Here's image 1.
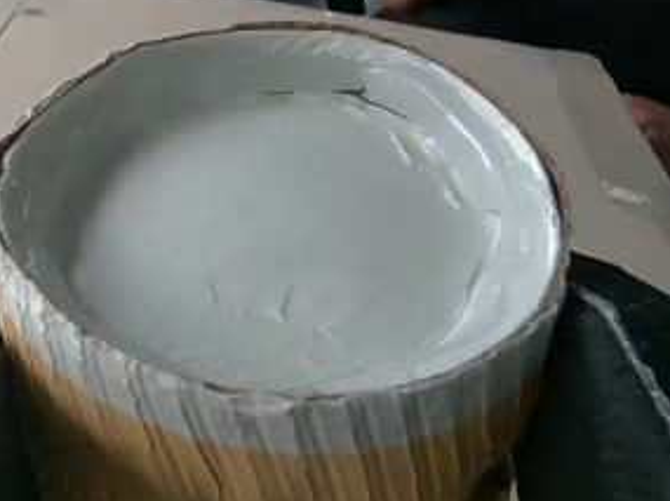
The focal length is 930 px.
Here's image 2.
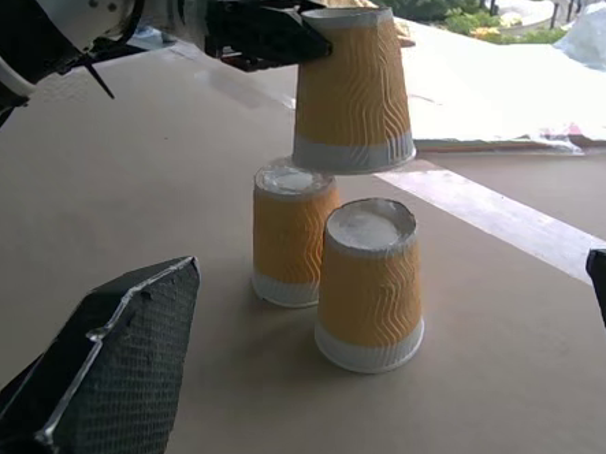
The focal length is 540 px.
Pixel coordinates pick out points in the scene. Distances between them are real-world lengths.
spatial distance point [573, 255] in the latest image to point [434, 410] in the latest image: 7.3 in.
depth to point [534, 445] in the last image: 10.8 in.
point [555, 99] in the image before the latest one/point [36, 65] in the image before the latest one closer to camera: Point [36, 65] in the image before the latest one.
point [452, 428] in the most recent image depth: 11.2 in.
